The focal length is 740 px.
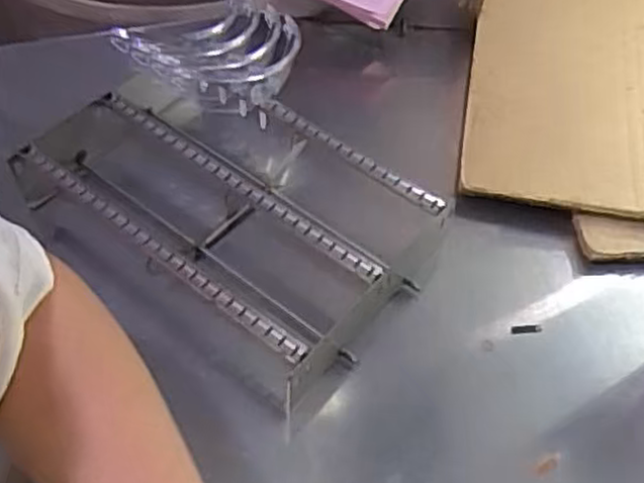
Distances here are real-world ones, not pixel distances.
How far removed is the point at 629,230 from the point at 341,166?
0.258 meters

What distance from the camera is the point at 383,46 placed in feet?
2.624

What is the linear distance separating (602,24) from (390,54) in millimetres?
236

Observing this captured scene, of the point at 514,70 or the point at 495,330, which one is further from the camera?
the point at 514,70

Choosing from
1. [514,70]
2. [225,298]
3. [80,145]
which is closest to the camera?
[225,298]

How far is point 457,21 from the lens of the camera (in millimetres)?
793

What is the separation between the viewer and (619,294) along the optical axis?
24.47 inches

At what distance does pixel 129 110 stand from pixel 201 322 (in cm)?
19.6

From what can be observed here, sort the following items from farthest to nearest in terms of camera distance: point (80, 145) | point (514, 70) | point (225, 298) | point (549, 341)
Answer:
point (514, 70)
point (80, 145)
point (549, 341)
point (225, 298)

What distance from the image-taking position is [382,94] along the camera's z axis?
0.791 meters

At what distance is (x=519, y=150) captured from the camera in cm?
69.0

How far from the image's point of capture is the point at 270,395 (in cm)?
60.2

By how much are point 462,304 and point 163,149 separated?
284mm

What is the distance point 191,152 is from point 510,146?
0.295m

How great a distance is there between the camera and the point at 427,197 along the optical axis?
0.598m

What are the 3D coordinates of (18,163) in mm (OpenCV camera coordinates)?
(-249, -64, 616)

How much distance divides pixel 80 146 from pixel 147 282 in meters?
0.144

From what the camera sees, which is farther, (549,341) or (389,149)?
(389,149)

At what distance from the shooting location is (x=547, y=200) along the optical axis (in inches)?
25.74

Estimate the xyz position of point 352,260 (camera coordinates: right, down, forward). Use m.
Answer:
(0.023, 0.014, 0.558)

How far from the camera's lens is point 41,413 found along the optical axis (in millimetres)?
374

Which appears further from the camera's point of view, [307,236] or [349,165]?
[349,165]

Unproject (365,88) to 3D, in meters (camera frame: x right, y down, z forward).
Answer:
(0.047, -0.166, 0.802)
